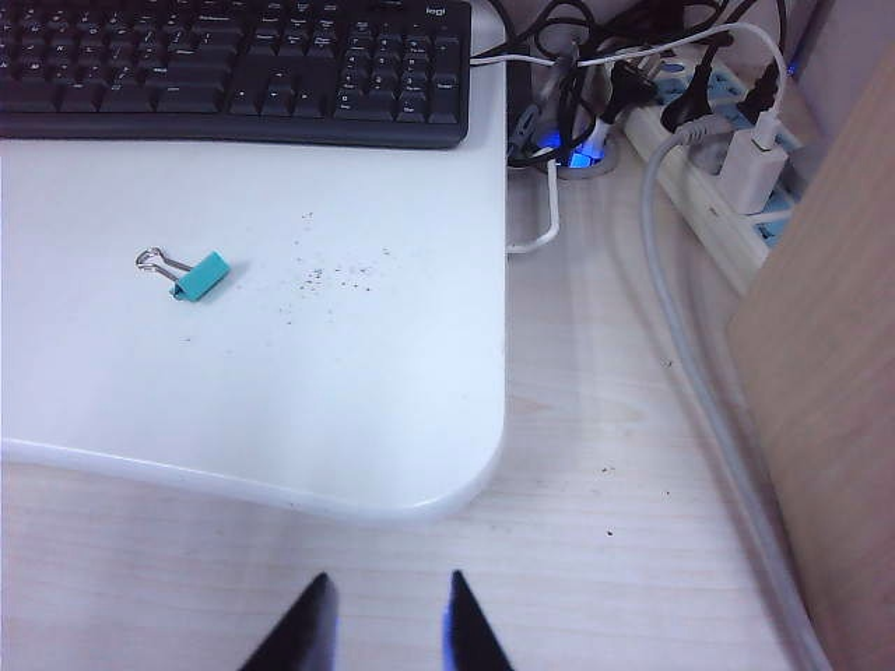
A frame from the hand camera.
The side offset from the fingertips to the teal clip at (203,274) works out to 118mm left.
Aligning the TCP with the power strip at (725,228) requires a shift to the right.
From the viewpoint of this photo, the power strip at (725,228) is 404mm away.
